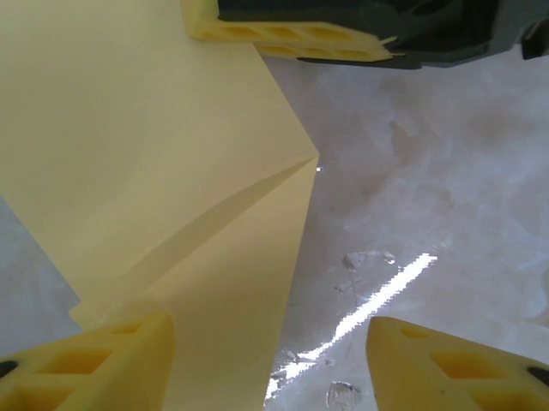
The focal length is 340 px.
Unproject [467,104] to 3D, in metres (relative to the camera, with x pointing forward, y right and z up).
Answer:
(0.144, 0.086, 0.045)

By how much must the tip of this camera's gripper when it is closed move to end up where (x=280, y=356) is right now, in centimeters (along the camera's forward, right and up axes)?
(4.5, 0.4, -2.7)

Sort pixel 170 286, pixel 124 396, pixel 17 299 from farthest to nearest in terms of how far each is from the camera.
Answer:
pixel 17 299 > pixel 170 286 > pixel 124 396

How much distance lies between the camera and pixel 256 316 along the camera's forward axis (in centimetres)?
10.8

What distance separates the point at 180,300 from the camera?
0.338 feet

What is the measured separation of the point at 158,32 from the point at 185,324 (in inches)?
3.62

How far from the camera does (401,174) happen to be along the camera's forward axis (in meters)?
0.142

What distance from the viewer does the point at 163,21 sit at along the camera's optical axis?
4.16 inches

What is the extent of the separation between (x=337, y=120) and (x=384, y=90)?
0.080 feet

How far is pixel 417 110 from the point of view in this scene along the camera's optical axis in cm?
14.3

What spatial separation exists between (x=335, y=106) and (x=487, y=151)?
0.069m

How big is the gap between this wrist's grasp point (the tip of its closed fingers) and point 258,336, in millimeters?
18

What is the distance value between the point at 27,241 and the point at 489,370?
156mm

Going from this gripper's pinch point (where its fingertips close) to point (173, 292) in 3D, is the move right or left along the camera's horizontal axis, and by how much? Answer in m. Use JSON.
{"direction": "left", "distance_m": 0.030}

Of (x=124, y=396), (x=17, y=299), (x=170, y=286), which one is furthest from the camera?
(x=17, y=299)

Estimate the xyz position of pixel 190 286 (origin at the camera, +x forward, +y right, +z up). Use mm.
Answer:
(103, -24, -24)

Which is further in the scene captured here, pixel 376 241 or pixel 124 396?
pixel 376 241

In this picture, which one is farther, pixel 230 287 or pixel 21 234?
pixel 21 234

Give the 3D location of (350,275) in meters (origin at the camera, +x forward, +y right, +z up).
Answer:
(0.141, 0.034, -0.028)

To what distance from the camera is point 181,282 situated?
4.06 inches

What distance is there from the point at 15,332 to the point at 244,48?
139mm

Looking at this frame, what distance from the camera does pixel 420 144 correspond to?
0.143m

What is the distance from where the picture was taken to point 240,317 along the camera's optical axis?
107 mm

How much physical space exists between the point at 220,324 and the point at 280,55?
0.289 feet

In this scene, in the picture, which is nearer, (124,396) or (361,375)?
(124,396)

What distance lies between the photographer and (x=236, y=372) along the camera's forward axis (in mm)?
110

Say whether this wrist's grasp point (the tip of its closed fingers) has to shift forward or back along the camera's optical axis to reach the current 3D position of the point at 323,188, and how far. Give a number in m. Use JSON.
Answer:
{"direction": "forward", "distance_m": 0.047}
